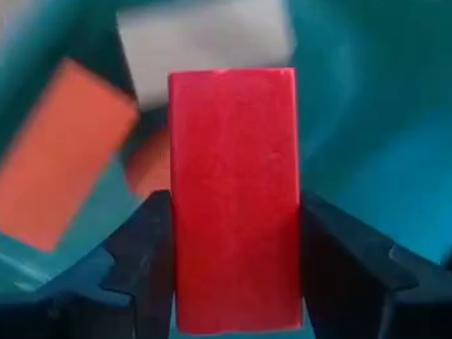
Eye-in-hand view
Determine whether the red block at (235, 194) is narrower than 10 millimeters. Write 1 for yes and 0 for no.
0
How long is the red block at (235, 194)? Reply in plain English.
Lengthwise, the red block at (235, 194) comes in at around 57 millimeters.
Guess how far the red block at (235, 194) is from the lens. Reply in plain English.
The image puts the red block at (235, 194) at a depth of 94 millimeters.
